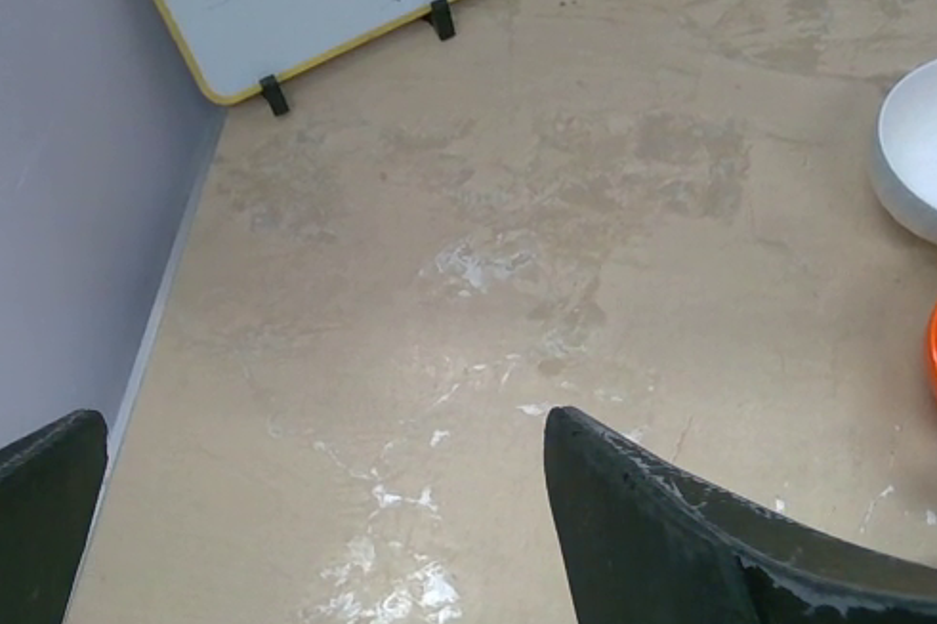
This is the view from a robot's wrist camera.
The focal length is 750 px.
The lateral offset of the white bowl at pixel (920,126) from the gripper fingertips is 33.2 cm to the right.
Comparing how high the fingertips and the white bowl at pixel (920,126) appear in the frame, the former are lower.
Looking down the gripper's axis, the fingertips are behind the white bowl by 27.6 cm.
